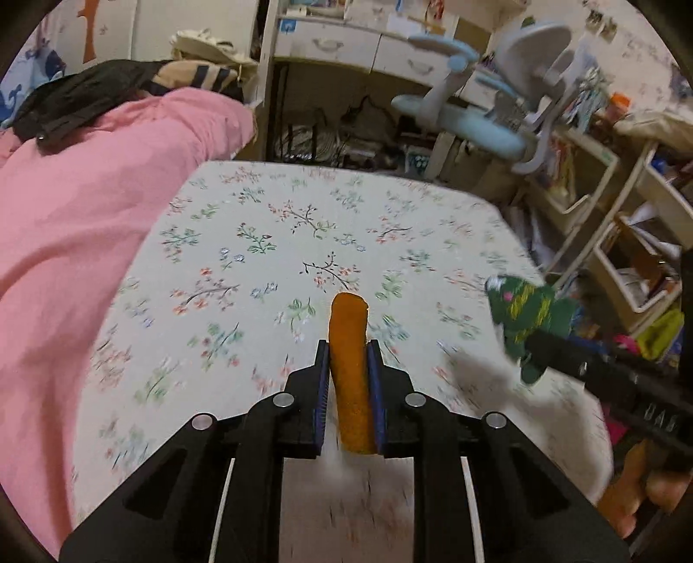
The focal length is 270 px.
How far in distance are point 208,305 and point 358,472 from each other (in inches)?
6.48

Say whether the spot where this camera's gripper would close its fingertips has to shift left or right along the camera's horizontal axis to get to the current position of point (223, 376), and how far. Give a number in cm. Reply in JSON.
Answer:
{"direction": "left", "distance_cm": 8.1}

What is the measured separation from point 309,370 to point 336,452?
8.3 cm

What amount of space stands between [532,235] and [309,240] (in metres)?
0.916

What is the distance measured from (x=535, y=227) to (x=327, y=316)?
95.2 cm

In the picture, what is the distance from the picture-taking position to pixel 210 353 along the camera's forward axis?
16.7 centimetres

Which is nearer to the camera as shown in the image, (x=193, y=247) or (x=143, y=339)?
(x=143, y=339)

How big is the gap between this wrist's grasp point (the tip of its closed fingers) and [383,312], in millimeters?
102

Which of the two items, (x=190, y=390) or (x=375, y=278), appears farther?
(x=375, y=278)

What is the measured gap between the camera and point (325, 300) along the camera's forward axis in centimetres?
22.3

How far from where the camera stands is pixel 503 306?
0.132 meters

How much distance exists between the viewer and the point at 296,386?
3.54 inches

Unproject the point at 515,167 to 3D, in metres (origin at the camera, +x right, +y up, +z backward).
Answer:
(0.480, 0.319, -0.590)

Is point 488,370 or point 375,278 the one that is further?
point 375,278

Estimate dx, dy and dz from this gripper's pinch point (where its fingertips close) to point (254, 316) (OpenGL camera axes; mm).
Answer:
(-69, 8, -67)

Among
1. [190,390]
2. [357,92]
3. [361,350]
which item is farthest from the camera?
[357,92]

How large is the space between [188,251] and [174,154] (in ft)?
0.716

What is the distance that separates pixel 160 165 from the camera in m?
0.286

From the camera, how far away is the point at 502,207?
906 mm

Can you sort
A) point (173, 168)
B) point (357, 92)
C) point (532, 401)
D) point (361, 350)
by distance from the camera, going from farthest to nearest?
1. point (357, 92)
2. point (173, 168)
3. point (532, 401)
4. point (361, 350)

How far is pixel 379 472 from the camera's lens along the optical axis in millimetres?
136

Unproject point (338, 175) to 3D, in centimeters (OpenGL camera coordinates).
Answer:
(-0.9, 16.0, -38.1)

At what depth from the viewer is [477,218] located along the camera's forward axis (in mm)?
387

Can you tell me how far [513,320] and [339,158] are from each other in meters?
1.438

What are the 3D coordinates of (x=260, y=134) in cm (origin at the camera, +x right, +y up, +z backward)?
(-39.3, 68.7, -107.7)

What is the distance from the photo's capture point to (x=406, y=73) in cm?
87.8

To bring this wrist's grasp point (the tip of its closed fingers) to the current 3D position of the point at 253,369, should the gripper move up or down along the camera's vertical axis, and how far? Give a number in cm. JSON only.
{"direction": "down", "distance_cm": 2.6}
